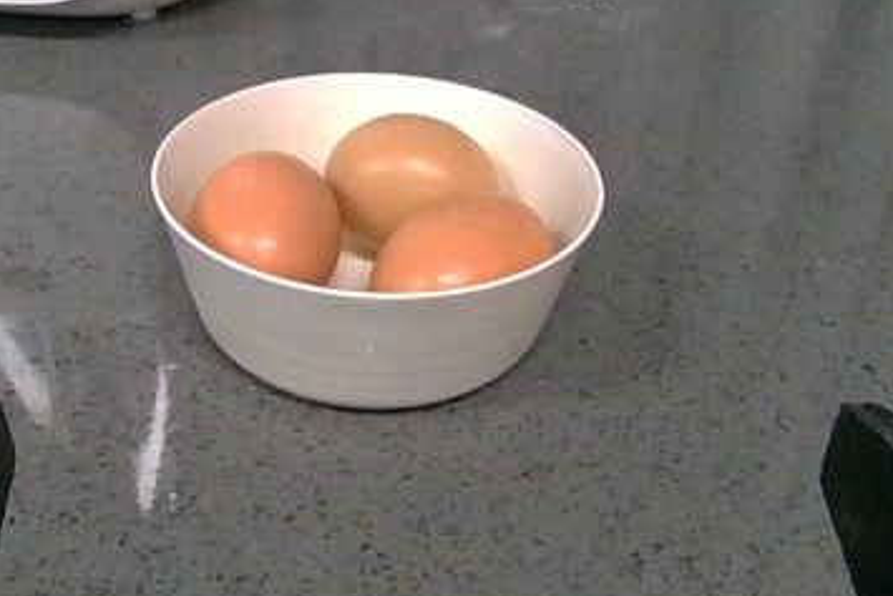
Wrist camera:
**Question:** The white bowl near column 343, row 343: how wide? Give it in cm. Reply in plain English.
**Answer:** The real-world width of the white bowl near column 343, row 343 is close to 10.2 cm.

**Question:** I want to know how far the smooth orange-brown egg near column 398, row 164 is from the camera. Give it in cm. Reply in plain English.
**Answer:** The camera sees the smooth orange-brown egg near column 398, row 164 at a depth of 28.0 cm.

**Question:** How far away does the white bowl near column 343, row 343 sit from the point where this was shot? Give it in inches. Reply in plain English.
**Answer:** The white bowl near column 343, row 343 sits 8.9 in from the camera.

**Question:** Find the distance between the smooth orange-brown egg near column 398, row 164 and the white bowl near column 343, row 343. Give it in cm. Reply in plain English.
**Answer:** From the smooth orange-brown egg near column 398, row 164 to the white bowl near column 343, row 343 it is 6.9 cm.

